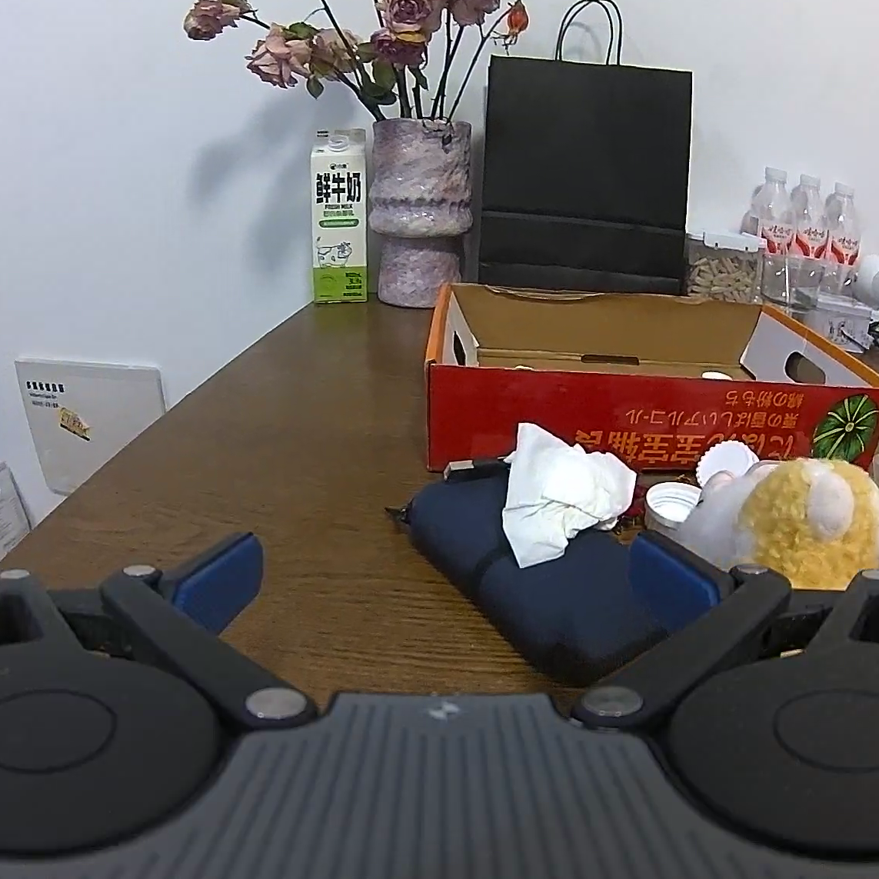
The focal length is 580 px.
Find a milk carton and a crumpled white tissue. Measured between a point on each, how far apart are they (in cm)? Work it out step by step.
Milk carton: pixel (340, 226), depth ≈ 72.5 cm
Crumpled white tissue: pixel (559, 503), depth ≈ 24.3 cm
Gap in the image plane ≈ 32.8 cm
Depth gap = 72.5 − 24.3 = 48.2 cm
Straight-line distance = √(gap in the image plane² + depth gap²) = √(32.8² + 48.2²) = 58.3 cm
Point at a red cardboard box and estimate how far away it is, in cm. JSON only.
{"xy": [651, 418], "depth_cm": 33.0}
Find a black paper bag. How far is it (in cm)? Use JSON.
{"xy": [586, 180], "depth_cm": 65.1}
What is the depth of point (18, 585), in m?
0.075
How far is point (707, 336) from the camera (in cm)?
54.0
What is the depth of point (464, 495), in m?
0.281
